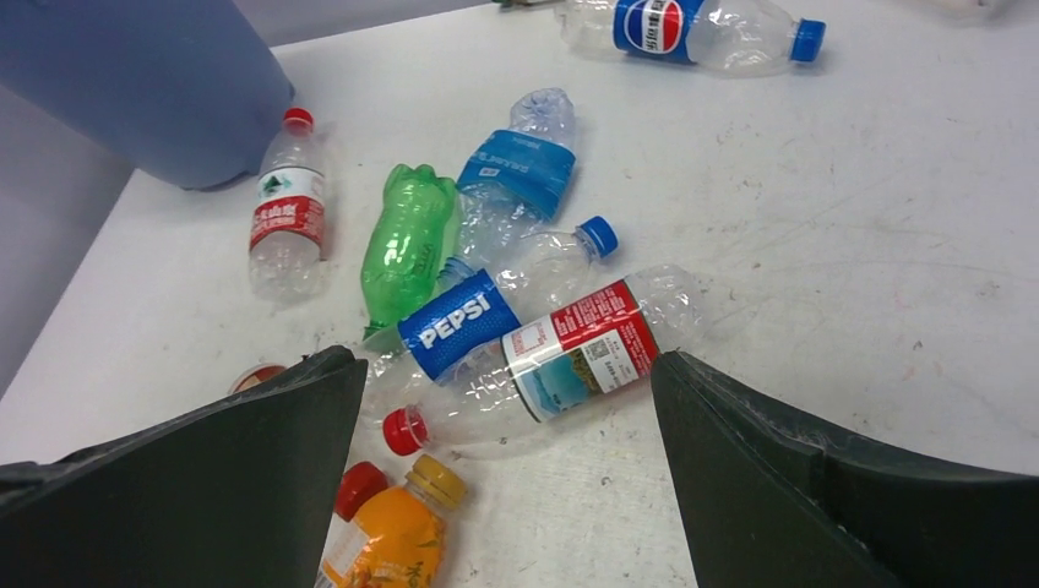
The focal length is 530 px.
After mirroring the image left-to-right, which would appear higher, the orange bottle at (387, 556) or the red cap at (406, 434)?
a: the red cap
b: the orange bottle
a: the red cap
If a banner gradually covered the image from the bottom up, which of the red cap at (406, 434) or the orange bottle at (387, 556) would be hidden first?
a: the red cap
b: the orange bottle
b: the orange bottle
